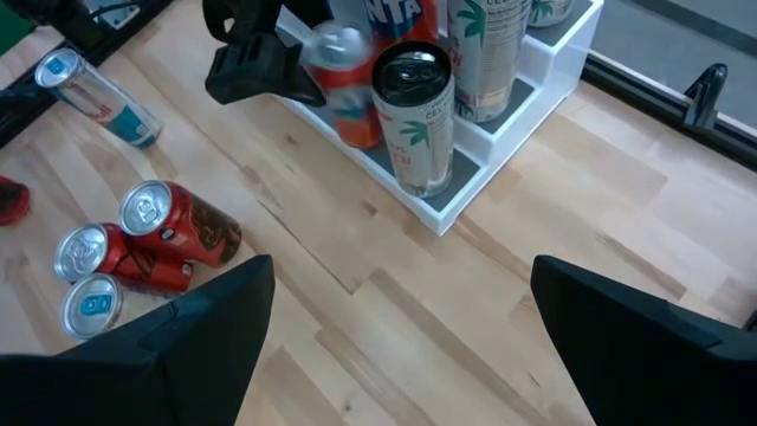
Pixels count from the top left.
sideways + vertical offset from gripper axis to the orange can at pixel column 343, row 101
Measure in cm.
Left 4.1cm, then up 2.7cm
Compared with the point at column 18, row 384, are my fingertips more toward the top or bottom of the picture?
Top
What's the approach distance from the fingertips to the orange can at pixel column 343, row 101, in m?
About 0.256m
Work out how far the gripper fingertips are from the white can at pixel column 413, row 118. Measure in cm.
About 17.0cm
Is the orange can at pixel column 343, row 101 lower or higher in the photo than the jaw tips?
Higher
